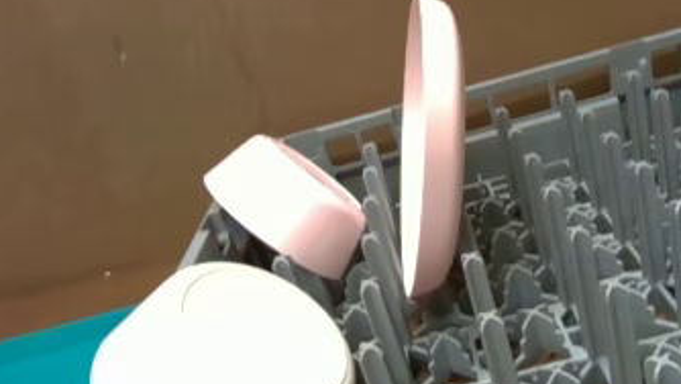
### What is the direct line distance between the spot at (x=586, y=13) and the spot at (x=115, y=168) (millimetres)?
450 millimetres

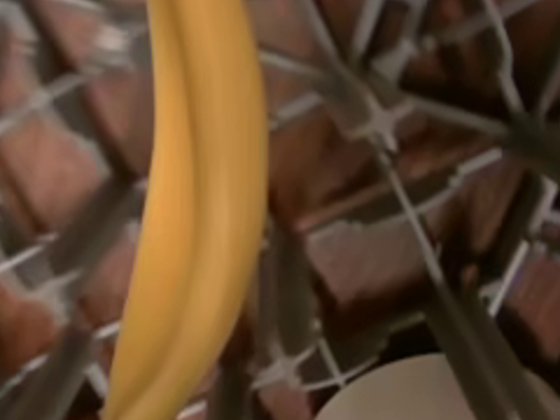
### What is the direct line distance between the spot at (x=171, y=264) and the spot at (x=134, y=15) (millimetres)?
146 millimetres

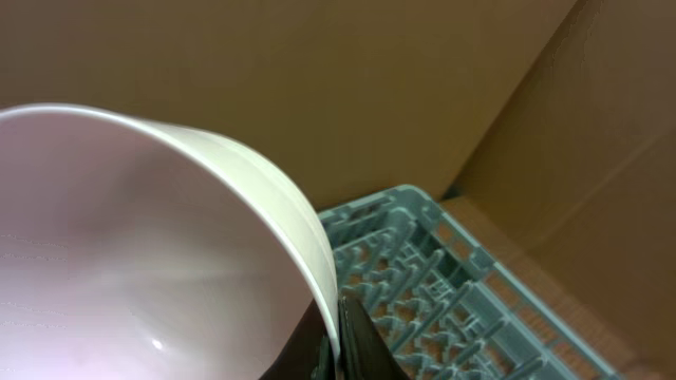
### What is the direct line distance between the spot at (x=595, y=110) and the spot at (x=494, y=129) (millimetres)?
154 millimetres

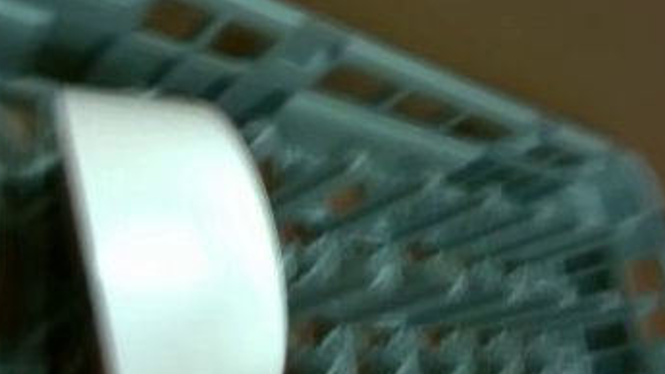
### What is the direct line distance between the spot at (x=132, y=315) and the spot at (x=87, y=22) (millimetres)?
150 millimetres

